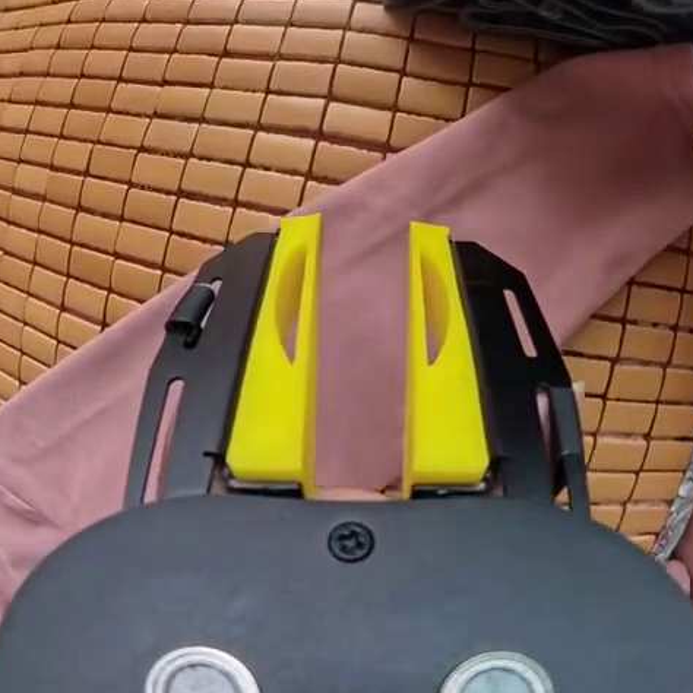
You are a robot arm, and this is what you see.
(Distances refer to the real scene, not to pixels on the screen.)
- straight-line distance point (x=294, y=116) to point (x=576, y=173): 16.5 centimetres
- closer to camera (point (x=357, y=34) vs point (x=73, y=193)): Point (x=357, y=34)
- point (x=294, y=116) observed depth: 20.4 centimetres
- point (x=366, y=224) z distance from camera: 20.9 centimetres
- depth reading for point (x=56, y=22): 21.0 centimetres
- point (x=576, y=173) depth from viewpoint: 19.1 centimetres
